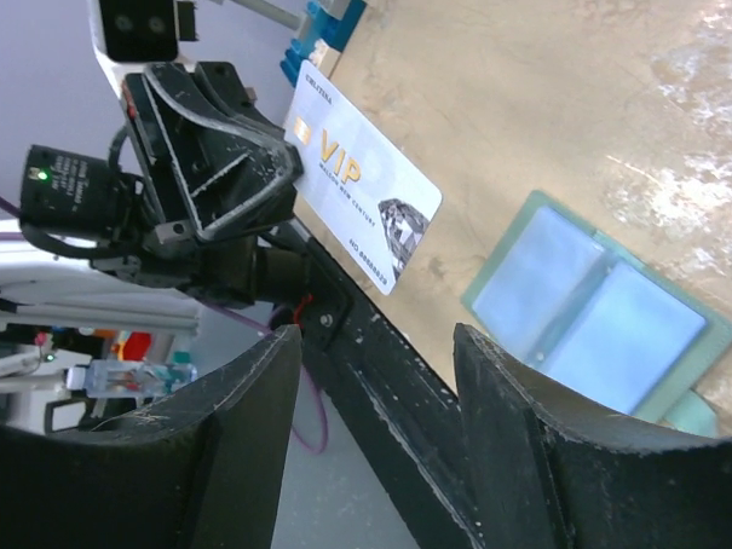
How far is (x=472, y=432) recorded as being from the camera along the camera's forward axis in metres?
0.12

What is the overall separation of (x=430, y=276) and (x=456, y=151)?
110mm

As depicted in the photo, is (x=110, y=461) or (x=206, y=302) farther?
(x=206, y=302)

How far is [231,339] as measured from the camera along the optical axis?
0.71 metres

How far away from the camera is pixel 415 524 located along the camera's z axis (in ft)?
1.23

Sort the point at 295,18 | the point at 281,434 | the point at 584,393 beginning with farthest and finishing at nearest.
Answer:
the point at 295,18, the point at 584,393, the point at 281,434

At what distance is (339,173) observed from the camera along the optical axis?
0.19 metres

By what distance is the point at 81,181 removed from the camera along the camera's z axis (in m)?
0.30

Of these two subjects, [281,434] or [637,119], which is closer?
[281,434]

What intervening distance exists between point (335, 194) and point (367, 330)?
0.28 m

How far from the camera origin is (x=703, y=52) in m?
0.27

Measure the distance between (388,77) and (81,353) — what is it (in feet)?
4.79

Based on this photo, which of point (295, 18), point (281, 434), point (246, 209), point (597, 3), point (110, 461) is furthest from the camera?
point (295, 18)

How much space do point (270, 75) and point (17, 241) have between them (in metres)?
0.41

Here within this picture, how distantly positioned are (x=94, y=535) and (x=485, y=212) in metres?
0.36

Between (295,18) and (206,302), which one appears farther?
(295,18)

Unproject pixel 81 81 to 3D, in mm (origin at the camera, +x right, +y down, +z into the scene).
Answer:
(-352, -239, 593)

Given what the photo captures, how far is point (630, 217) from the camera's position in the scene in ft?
0.93

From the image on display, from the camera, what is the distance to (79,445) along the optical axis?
4.3 centimetres

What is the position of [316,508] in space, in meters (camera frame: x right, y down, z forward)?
(-0.050, 0.238, 0.481)

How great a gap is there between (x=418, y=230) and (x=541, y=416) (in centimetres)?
9.7

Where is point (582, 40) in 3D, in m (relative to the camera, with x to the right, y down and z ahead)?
(0.152, -0.165, 0.329)

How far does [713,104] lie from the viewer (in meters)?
0.26
